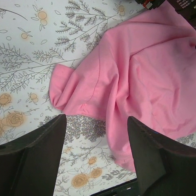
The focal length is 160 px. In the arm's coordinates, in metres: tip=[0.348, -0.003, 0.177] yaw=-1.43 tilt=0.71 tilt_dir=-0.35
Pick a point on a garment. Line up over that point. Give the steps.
Garment: pixel (154, 81)
Going straight down, the gripper lands at: (66, 90)
Error right in the picture: about 0.197 m
Error up in the picture: about 0.000 m
Picture right, in the arm's axes = (cos(yaw), sin(yaw)) = (cos(-1.43), sin(-1.43)) = (0.140, -0.990)
Picture up, in the arm's axes = (-sin(yaw), cos(yaw)) = (0.990, 0.140)
Move = error right * picture right + error up * picture up = 0.197 * (0.140, -0.990) + 0.000 * (0.990, 0.140) = (0.028, -0.195) m
Target = tip + move = (0.348, -0.003) + (0.028, -0.195) = (0.376, -0.198) m
Distance to move = sqrt(0.028^2 + (-0.195)^2) = 0.197 m
Already lined up (within 0.02 m)? 0.197 >= 0.02, so no
